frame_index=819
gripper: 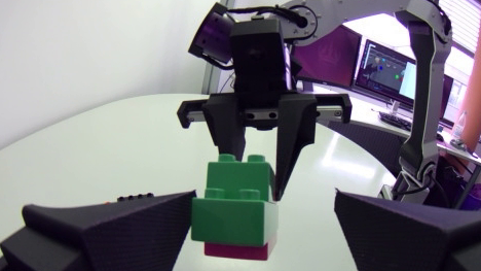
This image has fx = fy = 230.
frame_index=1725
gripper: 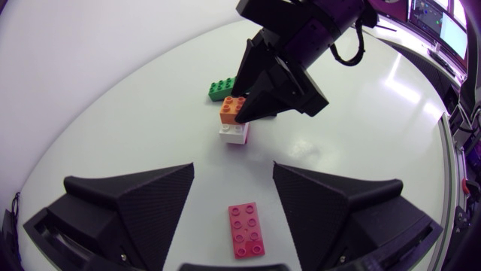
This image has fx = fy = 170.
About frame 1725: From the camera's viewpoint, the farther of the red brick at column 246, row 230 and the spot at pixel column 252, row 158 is the spot at pixel column 252, row 158.
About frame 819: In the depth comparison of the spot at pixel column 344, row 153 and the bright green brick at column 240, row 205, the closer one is the bright green brick at column 240, row 205.
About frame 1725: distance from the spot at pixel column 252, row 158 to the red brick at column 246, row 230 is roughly 10 cm
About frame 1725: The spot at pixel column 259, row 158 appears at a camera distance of 23 cm.
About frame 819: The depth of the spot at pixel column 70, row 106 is 58 cm.
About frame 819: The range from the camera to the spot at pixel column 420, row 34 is 31 cm.
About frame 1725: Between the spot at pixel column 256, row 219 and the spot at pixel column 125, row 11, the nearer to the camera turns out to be the spot at pixel column 256, row 219.
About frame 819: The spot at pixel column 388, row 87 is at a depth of 150 cm.
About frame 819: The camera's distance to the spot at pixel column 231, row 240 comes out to 9 cm.
